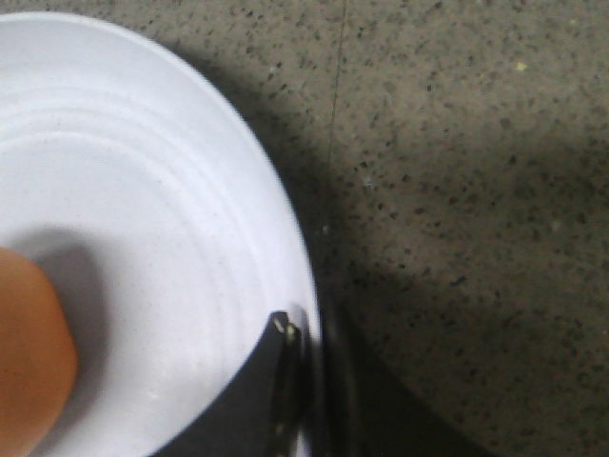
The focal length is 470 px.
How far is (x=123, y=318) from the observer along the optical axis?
5.91 inches

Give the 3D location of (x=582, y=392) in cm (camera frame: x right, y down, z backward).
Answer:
(7.2, 4.5, -12.2)

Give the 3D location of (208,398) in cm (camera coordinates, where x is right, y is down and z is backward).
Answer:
(-2.7, 5.3, -13.8)

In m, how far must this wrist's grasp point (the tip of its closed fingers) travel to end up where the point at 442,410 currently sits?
0.04

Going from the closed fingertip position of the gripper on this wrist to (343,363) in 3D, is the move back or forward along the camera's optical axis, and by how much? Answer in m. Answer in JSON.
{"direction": "back", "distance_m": 0.029}

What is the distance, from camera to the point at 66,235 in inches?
6.26

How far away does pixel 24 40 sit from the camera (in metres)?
0.15

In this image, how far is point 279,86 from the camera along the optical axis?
6.22 inches

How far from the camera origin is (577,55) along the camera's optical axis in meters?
0.14

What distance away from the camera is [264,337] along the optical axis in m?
0.10

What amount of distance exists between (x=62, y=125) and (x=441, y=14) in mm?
132

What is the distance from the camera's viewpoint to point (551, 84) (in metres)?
0.14

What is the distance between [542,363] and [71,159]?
159 millimetres

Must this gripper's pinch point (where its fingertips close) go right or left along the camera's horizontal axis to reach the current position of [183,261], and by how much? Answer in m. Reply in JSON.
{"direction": "left", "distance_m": 0.040}

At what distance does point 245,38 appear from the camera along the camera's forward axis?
164mm

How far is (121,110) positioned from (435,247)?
0.359ft

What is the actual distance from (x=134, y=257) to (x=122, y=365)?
34 mm

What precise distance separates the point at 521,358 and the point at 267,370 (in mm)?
78

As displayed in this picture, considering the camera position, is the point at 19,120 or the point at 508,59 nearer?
the point at 508,59

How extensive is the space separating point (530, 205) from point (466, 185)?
18 millimetres

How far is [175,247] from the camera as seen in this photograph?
0.489 feet

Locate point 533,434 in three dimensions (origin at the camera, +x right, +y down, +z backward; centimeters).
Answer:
(6.0, 5.6, -12.3)

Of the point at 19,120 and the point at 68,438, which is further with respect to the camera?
the point at 19,120

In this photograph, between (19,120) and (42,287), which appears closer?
(42,287)

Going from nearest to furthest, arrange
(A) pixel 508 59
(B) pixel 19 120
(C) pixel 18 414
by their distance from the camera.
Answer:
(C) pixel 18 414 < (A) pixel 508 59 < (B) pixel 19 120

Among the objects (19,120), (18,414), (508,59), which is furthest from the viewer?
(19,120)

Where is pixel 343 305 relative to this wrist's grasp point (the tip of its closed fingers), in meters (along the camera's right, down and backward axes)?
(0.009, -0.006, -0.024)
